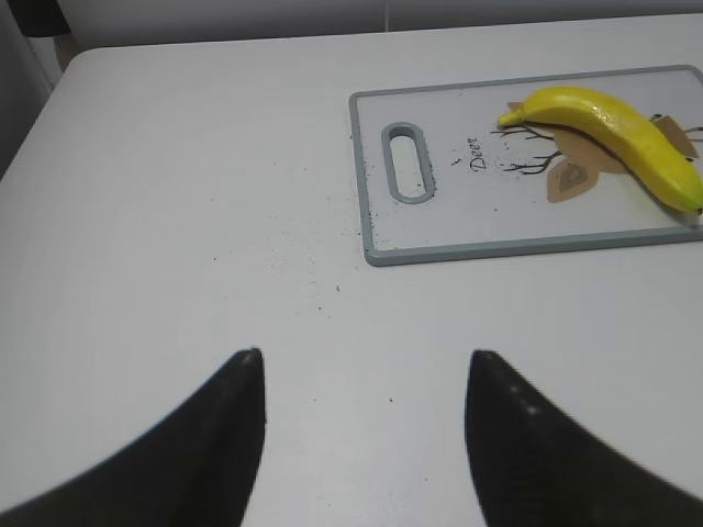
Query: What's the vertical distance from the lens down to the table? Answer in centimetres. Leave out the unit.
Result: 33.5
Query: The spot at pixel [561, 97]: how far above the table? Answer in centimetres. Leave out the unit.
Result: 3.3
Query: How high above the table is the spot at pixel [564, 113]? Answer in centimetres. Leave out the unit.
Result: 2.5
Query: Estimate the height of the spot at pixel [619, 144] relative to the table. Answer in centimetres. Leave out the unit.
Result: 2.3
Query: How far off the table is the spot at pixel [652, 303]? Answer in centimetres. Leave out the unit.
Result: 0.0
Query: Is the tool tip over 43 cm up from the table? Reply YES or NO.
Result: NO
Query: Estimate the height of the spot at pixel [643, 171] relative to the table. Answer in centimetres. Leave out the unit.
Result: 2.0
